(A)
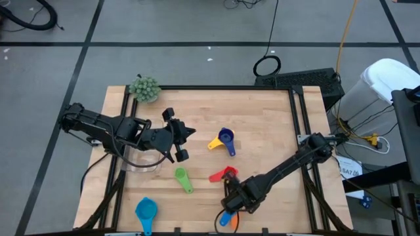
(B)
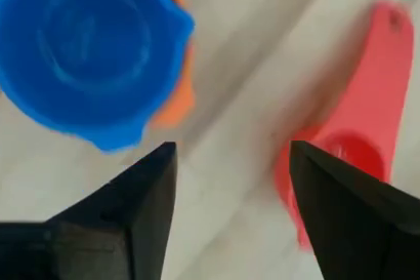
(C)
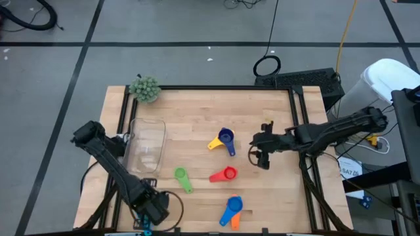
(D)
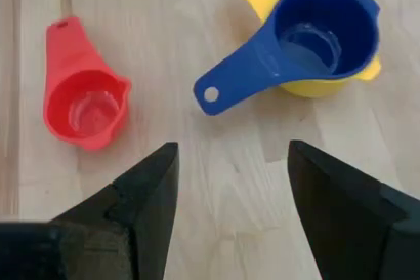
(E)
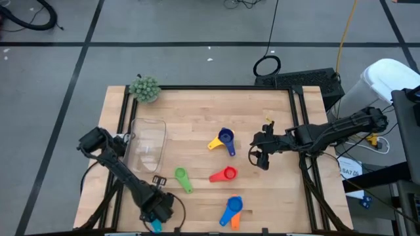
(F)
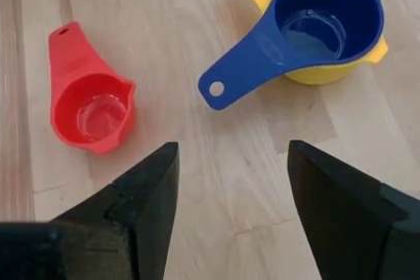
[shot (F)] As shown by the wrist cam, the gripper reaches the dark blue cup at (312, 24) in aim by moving up.
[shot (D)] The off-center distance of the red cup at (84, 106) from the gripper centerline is 0.10 m to the left.
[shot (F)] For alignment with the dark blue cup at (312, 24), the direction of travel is right.
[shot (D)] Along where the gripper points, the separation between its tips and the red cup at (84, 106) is 0.14 m.
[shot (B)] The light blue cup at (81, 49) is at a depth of 0.13 m.
